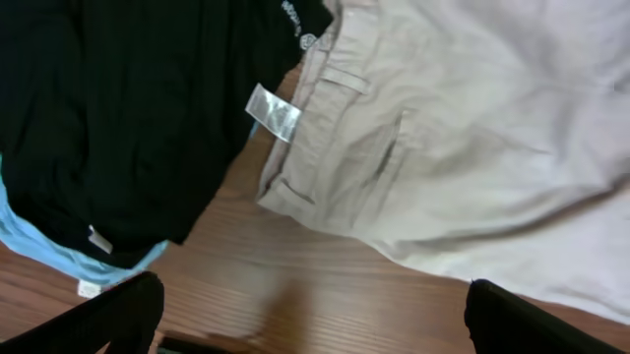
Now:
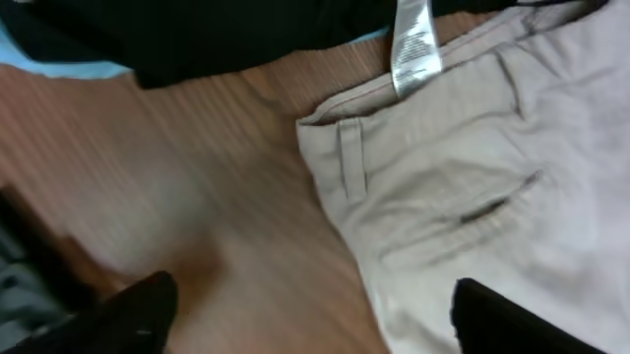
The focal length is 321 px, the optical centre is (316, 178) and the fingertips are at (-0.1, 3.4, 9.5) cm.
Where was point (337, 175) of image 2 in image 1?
[294, 208]
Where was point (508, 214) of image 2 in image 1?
[398, 151]
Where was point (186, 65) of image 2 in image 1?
[188, 219]
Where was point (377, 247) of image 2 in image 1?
[345, 223]
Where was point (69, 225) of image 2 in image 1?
[203, 328]
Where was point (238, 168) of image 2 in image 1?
[253, 239]
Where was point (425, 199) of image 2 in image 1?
[349, 179]
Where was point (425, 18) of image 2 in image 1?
[271, 96]
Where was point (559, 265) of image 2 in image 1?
[452, 151]
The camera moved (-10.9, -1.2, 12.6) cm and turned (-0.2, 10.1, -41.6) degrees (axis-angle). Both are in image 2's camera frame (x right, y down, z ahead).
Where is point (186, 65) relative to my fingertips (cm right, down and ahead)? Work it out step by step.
Same point in image 1: (188, 219)
Lens distortion: small
With the camera's turn undone = (188, 219) rotated by (0.2, -10.1, 41.6) degrees = (128, 97)
Disparity in x = 128 - 186 = -58 px
Pixels from centre = 128 - 316 = -188 px
Depth = (focal length * move right - pixels from centre * move ahead) / disparity = (321 * (-10.9) - (-188) * 12.6) / (-58) = (-3498.9 - (-2368.8)) / (-58) = -1130.1 / (-58) = 19.5 cm
Right of the camera = (x - centre x) * depth / focal length = (186 - 316) * 19.5 / 321 = -7.9 cm
Down from the camera = (y - centre y) * depth / focal length = (65 - 178) * 19.5 / 321 = -6.9 cm
From the fingertips = (right, down, depth) - fingertips = (-7.9, -6.9, 19.5) - (-0.1, 3.4, 9.5) = (-7.8, -10.3, 10.0) cm
Between the fingers? no
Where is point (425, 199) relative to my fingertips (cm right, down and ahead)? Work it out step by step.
Same point in image 1: (349, 179)
Lens distortion: small
With the camera's turn undone = (349, 179) rotated by (0.2, -10.1, 41.6) degrees = (289, 180)
Disparity in x = 289 - 425 = -136 px
Pixels from centre = 289 - 316 = -27 px
Depth = (focal length * move right - pixels from centre * move ahead) / disparity = (321 * (-10.9) - (-27) * 12.6) / (-136) = (-3498.9 - (-340.2)) / (-136) = -3158.7 / (-136) = 23.2 cm
Right of the camera = (x - centre x) * depth / focal length = (425 - 316) * 23.2 / 321 = 7.9 cm
Down from the camera = (y - centre y) * depth / focal length = (199 - 178) * 23.2 / 321 = 1.5 cm
From the fingertips = (right, down, depth) - fingertips = (7.9, 1.5, 23.2) - (-0.1, 3.4, 9.5) = (8.0, -1.9, 13.7) cm
Between the fingers? no
